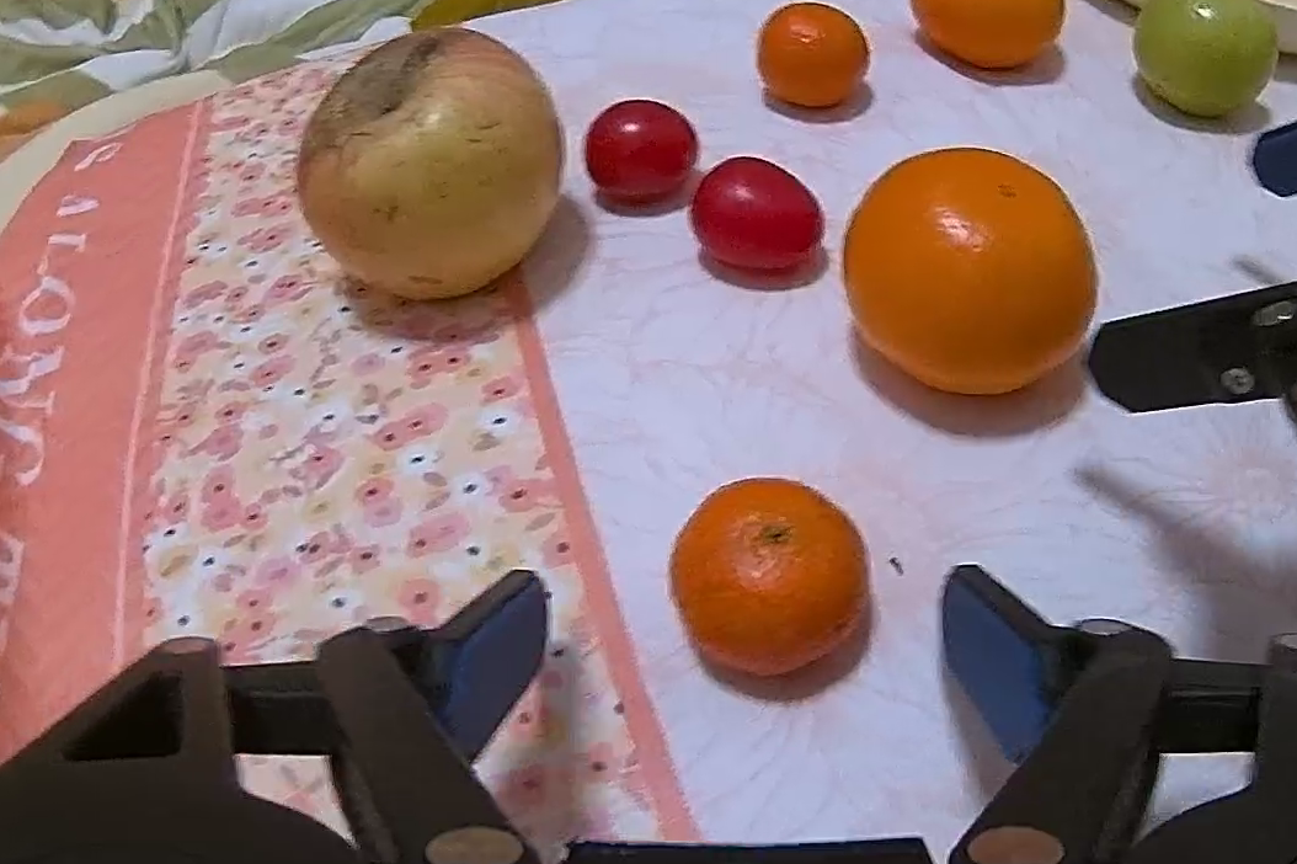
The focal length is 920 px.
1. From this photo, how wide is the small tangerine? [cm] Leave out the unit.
3.5
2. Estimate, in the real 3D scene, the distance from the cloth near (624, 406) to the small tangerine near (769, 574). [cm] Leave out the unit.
7.3
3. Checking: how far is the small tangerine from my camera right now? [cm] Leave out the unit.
15.2
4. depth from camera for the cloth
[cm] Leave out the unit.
21.2
